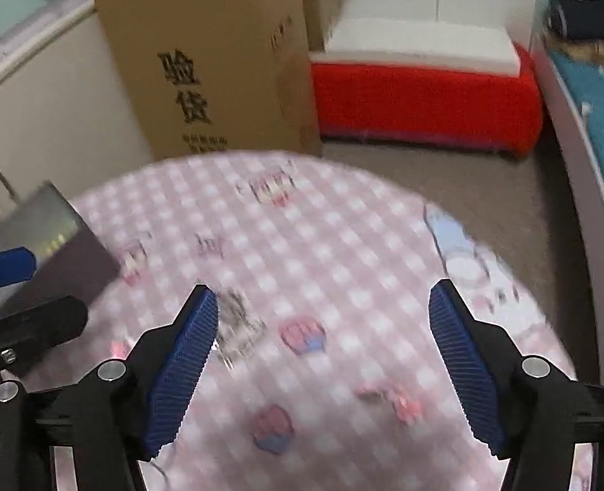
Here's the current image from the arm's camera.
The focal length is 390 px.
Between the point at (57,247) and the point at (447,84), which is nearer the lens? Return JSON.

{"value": "point at (57,247)"}

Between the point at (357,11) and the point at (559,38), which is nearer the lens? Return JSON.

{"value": "point at (559,38)"}

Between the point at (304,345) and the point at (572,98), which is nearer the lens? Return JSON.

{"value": "point at (304,345)"}

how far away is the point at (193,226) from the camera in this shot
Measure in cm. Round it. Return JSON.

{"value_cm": 33}

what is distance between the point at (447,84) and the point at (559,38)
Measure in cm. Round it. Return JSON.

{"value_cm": 43}

